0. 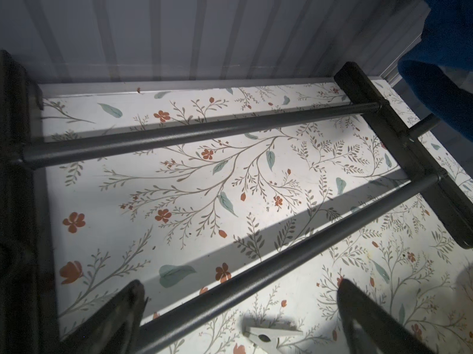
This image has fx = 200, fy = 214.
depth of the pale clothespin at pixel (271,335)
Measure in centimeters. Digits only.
17.7
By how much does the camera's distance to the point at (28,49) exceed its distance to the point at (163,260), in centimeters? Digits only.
3.4
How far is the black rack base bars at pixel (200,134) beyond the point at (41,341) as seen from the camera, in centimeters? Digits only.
9.9
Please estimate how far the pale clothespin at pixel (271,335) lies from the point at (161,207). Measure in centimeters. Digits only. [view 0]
15.4
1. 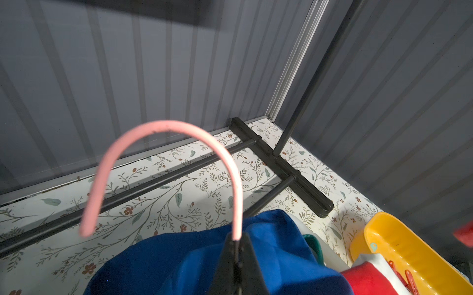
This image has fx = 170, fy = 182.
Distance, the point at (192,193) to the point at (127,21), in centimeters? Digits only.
31.9
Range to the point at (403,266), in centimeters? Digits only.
37.9
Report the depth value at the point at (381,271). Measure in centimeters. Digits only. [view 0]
25.7
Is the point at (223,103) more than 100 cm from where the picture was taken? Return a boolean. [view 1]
False
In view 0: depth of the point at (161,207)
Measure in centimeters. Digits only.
20.8
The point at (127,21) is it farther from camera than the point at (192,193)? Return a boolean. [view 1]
False
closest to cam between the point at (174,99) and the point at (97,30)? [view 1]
point at (97,30)
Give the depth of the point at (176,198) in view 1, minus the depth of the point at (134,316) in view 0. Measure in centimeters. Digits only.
26.9
